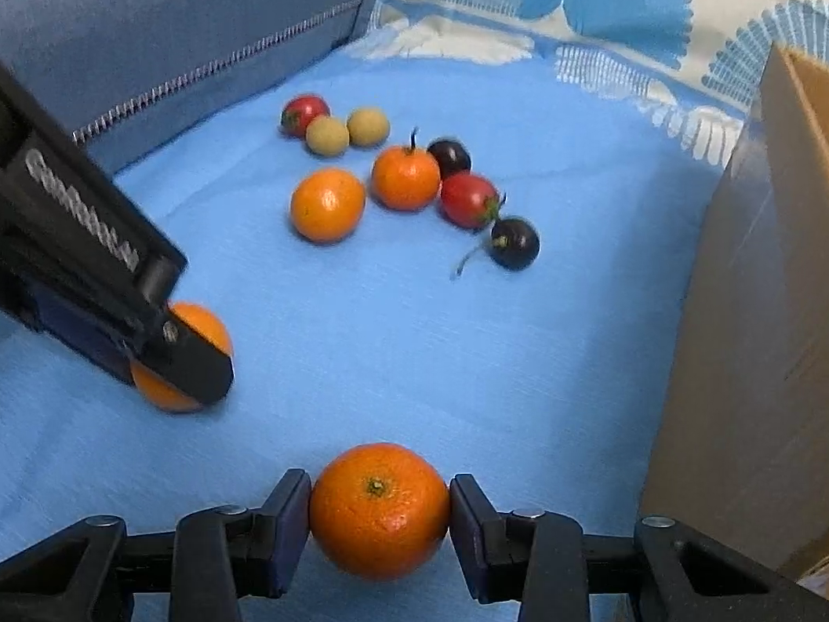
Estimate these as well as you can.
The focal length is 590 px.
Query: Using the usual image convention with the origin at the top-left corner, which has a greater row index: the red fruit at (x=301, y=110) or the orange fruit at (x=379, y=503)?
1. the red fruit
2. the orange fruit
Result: 2. the orange fruit
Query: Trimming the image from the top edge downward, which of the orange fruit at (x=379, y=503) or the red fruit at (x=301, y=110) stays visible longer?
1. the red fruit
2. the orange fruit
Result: 2. the orange fruit
